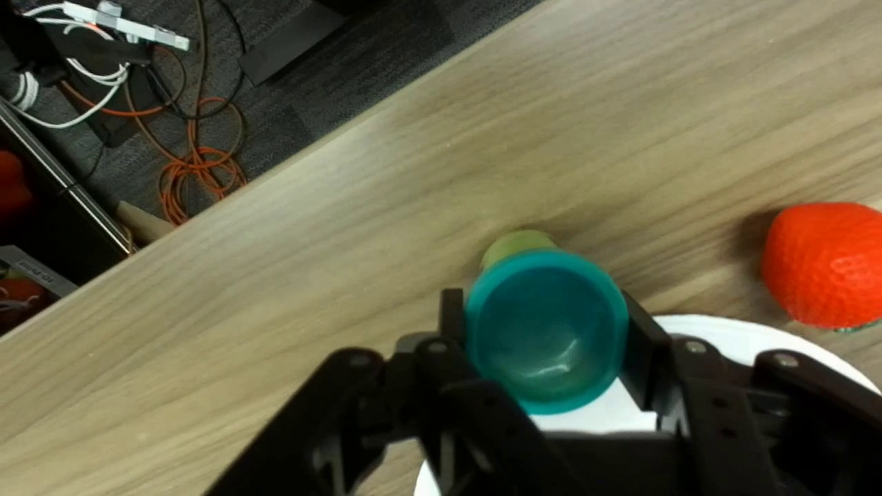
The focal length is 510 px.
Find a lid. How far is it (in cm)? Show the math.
Pixel: (548, 338)
Edges: (481, 271), (613, 381)
Apparent size = √((613 − 481)² + (381 − 271)²) = 172 px
Real size ≈ 5.1 cm
Distance from the camera = focal length × real size / apparent size = 510 × 5.1 / 172 = 15.1 cm
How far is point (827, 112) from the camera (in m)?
0.185
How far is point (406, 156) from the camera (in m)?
0.198
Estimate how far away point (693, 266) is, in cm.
20.7
